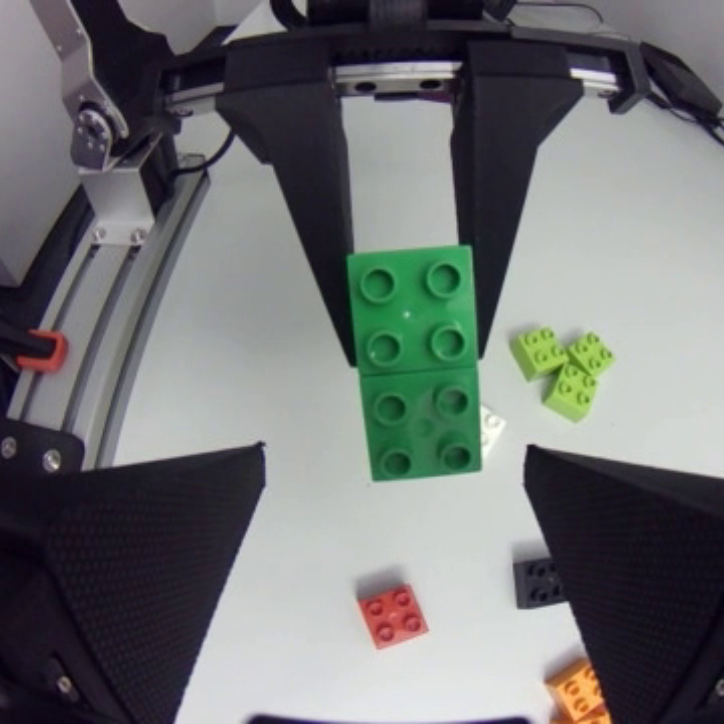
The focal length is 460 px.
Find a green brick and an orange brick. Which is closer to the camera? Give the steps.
Green brick: pixel (411, 284), depth ≈ 11.3 cm
Orange brick: pixel (572, 686), depth ≈ 20.1 cm
Compare the depths: 11.3 < 20.1
Closer to the camera: green brick
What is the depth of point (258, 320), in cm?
33.0
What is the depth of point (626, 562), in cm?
6.4
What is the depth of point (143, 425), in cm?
27.5
